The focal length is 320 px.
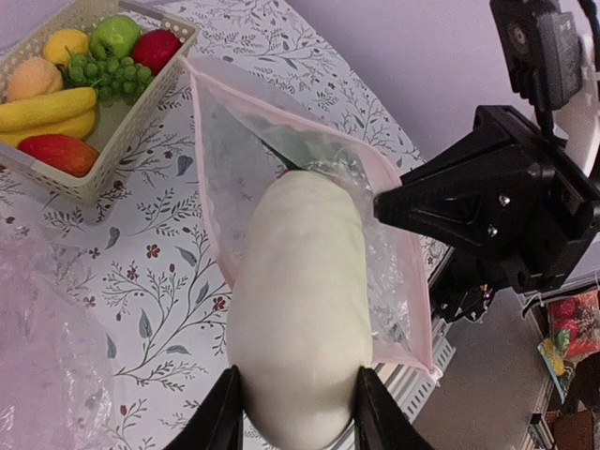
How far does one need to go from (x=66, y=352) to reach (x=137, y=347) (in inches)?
3.18

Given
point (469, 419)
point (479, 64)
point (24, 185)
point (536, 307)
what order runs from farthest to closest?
point (536, 307) → point (479, 64) → point (469, 419) → point (24, 185)

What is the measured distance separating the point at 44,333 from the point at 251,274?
29.9 centimetres

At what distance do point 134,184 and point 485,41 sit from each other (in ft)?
2.093

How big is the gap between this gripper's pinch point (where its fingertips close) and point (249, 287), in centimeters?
3.6

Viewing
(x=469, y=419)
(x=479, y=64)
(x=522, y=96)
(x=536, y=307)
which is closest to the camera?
(x=522, y=96)

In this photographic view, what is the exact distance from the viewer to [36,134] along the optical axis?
0.274 m

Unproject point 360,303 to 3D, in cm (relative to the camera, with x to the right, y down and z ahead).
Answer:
(2.2, 2.8, 10.6)

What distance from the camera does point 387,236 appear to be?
6.83 inches

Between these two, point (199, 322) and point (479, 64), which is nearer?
point (199, 322)

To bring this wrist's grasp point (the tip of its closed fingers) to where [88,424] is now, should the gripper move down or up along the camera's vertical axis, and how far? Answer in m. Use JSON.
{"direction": "down", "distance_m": 0.156}

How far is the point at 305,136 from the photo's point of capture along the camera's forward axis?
152 millimetres

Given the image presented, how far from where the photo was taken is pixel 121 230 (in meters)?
0.327

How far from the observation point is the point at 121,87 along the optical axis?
1.185 feet

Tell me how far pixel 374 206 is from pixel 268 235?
6.2 centimetres

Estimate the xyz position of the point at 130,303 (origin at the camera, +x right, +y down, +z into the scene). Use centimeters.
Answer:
(-17.9, 8.9, 30.4)

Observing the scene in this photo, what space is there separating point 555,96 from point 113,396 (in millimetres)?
409

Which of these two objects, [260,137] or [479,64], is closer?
[260,137]

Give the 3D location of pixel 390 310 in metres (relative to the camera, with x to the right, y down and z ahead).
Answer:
(0.059, 0.056, 0.189)

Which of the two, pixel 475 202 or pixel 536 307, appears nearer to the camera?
pixel 475 202

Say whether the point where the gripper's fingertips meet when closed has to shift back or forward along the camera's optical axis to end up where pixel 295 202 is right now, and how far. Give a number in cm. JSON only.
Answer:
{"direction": "forward", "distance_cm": 3.8}

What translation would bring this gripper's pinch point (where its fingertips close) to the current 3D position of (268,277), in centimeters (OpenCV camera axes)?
(-1.0, -3.3, 1.2)

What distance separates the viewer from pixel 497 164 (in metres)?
0.126

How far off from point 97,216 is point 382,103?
63.7 cm

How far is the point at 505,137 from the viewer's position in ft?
0.435

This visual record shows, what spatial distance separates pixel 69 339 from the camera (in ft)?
0.849

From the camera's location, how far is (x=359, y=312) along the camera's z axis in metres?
0.101
